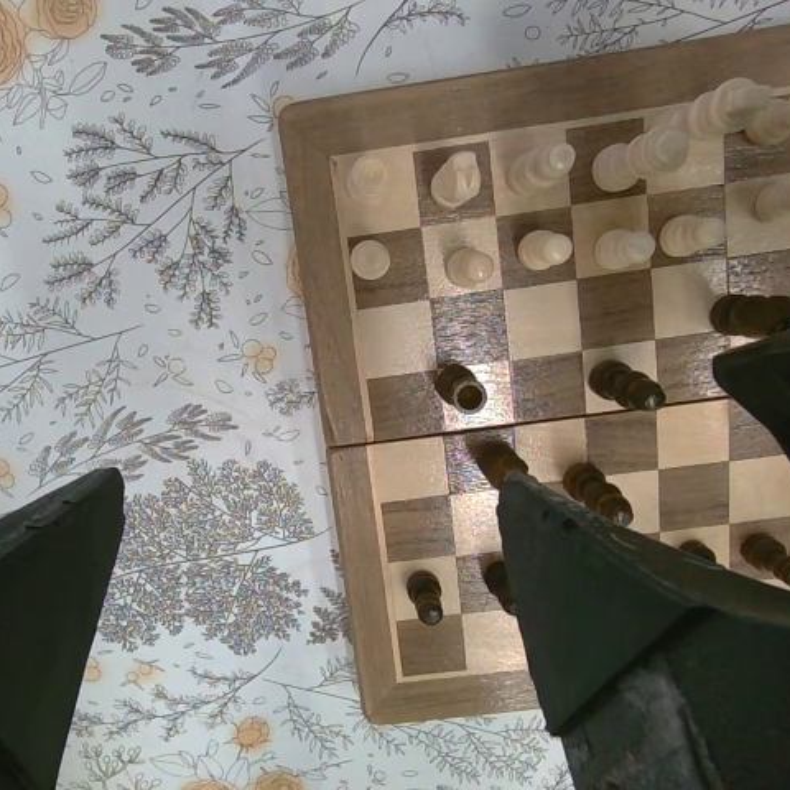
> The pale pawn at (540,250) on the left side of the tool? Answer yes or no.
no
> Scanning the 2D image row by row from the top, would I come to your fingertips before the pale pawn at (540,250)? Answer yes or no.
No.
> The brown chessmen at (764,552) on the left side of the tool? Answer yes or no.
no
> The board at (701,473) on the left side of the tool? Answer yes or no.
no
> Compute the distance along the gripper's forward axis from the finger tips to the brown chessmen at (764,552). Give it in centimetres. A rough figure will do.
Close to 5 centimetres.
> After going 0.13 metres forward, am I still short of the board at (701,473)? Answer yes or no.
no
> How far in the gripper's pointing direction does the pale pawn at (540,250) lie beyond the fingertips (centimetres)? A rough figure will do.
It's 12 centimetres.
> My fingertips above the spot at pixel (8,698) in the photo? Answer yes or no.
Yes.
